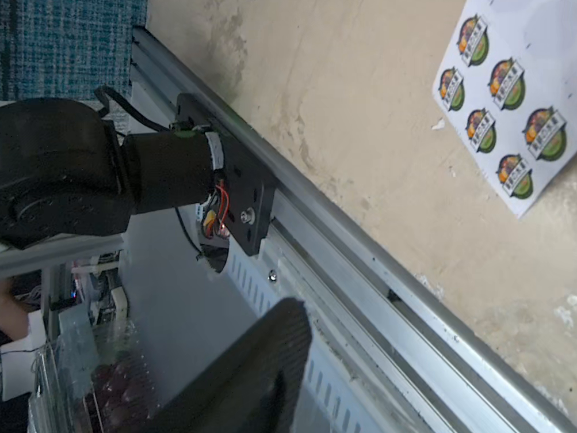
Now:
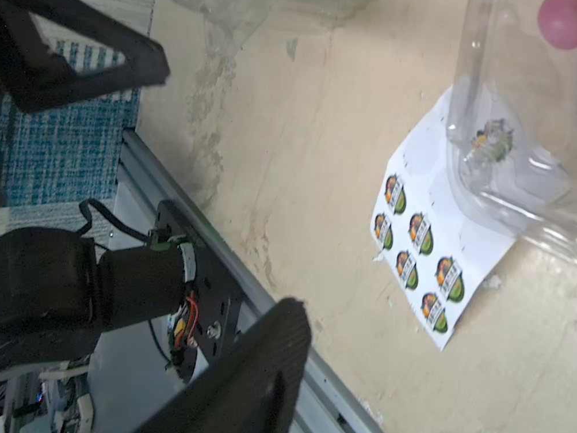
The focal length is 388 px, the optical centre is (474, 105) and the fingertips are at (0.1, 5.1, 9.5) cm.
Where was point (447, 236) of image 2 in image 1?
[547, 82]
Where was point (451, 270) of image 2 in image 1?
[548, 123]
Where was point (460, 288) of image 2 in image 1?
[560, 143]
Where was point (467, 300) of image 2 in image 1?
[569, 156]
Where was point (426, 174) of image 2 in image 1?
[522, 10]
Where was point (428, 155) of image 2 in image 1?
out of view
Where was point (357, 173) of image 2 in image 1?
[411, 34]
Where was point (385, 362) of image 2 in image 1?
[447, 234]
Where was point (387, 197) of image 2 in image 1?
[460, 47]
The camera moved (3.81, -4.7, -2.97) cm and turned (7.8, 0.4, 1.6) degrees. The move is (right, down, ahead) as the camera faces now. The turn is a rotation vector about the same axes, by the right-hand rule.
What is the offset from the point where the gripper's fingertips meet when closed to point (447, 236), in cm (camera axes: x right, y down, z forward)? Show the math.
In image 1: (547, 82)
Lens distortion: small, but non-square pixels can throw off triangulation
Depth by eye ≈ 18.2 cm
Right of the camera ≈ -1.3 cm
Down from the camera ≈ 5.7 cm
Offset = (right, down, depth) − fingertips = (-1.3, 5.7, 18.2) − (0.1, 5.1, 9.5) = (-1.4, 0.6, 8.7) cm
Would the fingertips close on that exact spot? no
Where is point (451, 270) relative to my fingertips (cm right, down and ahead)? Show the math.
In image 1: (548, 123)
Lens distortion: small, but non-square pixels can throw off triangulation
Depth by eye ≈ 18.1 cm
Right of the camera ≈ -1.1 cm
Down from the camera ≈ 7.2 cm
Offset = (right, down, depth) − fingertips = (-1.1, 7.2, 18.1) − (0.1, 5.1, 9.5) = (-1.2, 2.1, 8.6) cm
Would the fingertips close on that exact spot? no
